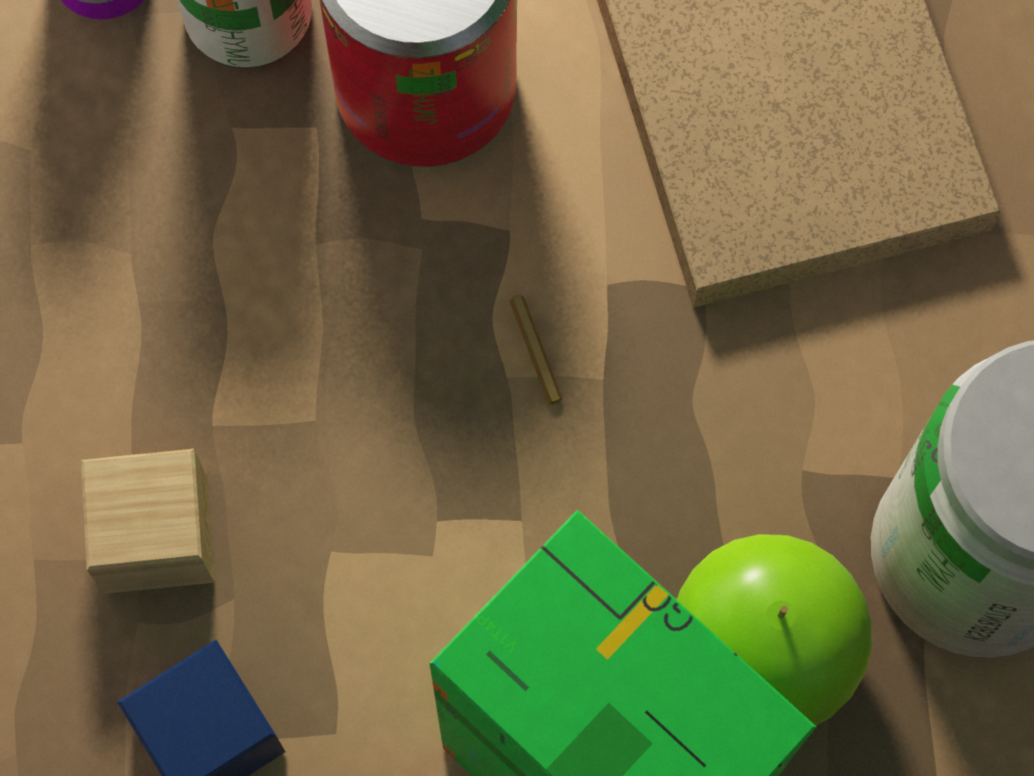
Find the depth of the cube near column 146, row 521. Answer in centimetres. No need to be exact. Answer in JSON.

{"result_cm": 87}

Report the depth value at the block near column 202, row 719. Answer in centimetres. No need to be exact. Answer in JSON.

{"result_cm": 85}

Now find how far the block near column 202, row 719 is from the cube near column 146, row 521. Answer in centimetres. No need to be exact. Answer in JSON.

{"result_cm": 8}

How far is the spot at pixel column 95, row 578 from me, looking through this camera? Answer in centimetres. No need to be exact. Answer in JSON.

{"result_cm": 88}

How far is the spot at pixel column 594, row 395 from where the picture was taken? Answer in centimetres. No need to be exact. Answer in JSON.

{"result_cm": 93}

Tell me how far into the scene the spot at pixel column 935, row 615 sits, measured from the camera. Answer in centimetres. No need to be exact. Answer in JSON.

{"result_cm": 86}

I'm wondering how far the spot at pixel column 775, row 278 is from the spot at pixel column 551, row 726. Answer in centimetres. No need to be exact. Answer in JSON.

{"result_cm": 28}

Estimate how far from the lens the spot at pixel column 775, row 278 is. Answer in centimetres. No need to be exact. Answer in JSON.

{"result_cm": 93}

